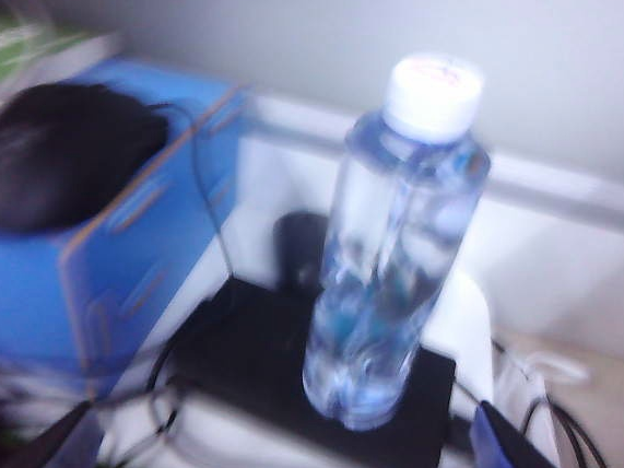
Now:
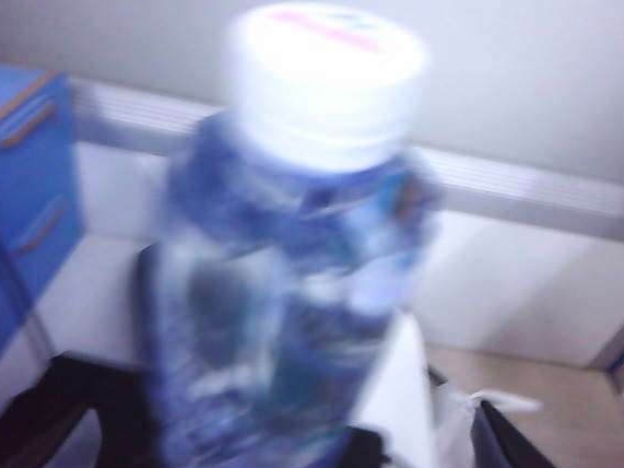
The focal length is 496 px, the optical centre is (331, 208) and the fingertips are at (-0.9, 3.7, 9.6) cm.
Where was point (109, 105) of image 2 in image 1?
[267, 112]
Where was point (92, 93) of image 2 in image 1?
[256, 104]
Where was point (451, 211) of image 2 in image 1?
[523, 208]
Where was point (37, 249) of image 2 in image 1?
[217, 205]
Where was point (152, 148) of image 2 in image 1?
[295, 143]
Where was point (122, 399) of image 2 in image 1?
[272, 307]
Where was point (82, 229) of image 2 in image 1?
[238, 199]
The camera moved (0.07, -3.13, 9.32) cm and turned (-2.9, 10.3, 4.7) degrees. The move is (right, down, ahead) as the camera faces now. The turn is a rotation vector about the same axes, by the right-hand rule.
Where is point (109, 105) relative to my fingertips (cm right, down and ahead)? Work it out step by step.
Match in image 1: (267, 112)
Lens distortion: small
Corrected for the turn = (267, 112) rotated by (2.9, -10.3, -4.7) degrees = (163, 91)
Parallax in x = 163 - 109 = 54 px
Pixels from centre = 163 - 331 = -168 px
Depth = (focal length * move right - pixels from centre * move ahead) / parallax = (496 * 0.07 - (-168) * 9.32) / 54 = (34.72 - (-1565.76)) / 54 = 1600.48 / 54 = 29.6 cm
Right of the camera = (x - centre x) * depth / focal length = (109 - 331) * 29.6 / 496 = -13.2 cm
Down from the camera = (y - centre y) * depth / focal length = (105 - 208) * 29.6 / 496 = -6.1 cm
Offset = (right, down, depth) - fingertips = (-13.2, -6.1, 29.6) - (-0.9, 3.7, 9.6) = (-12.3, -9.8, 20.0) cm
Between the fingers? no
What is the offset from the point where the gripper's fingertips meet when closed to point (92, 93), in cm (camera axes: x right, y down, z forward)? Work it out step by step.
Match in image 1: (256, 104)
Lens distortion: small
Corrected for the turn = (256, 104) rotated by (2.9, -10.3, -4.7) degrees = (150, 83)
Parallax in x = 150 - 92 = 58 px
Pixels from centre = 150 - 331 = -181 px
Depth = (focal length * move right - pixels from centre * move ahead) / parallax = (496 * 0.07 - (-181) * 9.32) / 58 = (34.72 - (-1686.92)) / 58 = 1721.64 / 58 = 29.7 cm
Right of the camera = (x - centre x) * depth / focal length = (92 - 331) * 29.7 / 496 = -14.3 cm
Down from the camera = (y - centre y) * depth / focal length = (93 - 208) * 29.7 / 496 = -6.9 cm
Offset = (right, down, depth) - fingertips = (-14.3, -6.9, 29.7) - (-0.9, 3.7, 9.6) = (-13.4, -10.6, 20.1) cm
Between the fingers? no
